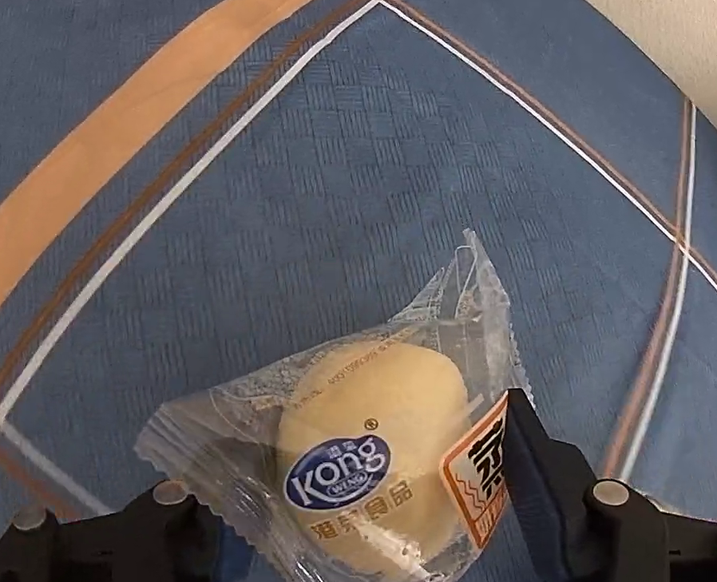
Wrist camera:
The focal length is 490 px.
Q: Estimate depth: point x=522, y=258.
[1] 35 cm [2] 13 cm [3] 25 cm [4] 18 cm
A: [4] 18 cm
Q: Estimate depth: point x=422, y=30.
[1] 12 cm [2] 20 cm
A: [2] 20 cm
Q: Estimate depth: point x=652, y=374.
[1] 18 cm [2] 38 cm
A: [1] 18 cm
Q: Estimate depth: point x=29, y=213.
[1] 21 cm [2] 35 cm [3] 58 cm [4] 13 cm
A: [4] 13 cm
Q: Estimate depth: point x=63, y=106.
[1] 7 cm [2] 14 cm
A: [2] 14 cm
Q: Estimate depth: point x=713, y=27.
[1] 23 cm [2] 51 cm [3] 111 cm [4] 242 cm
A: [1] 23 cm
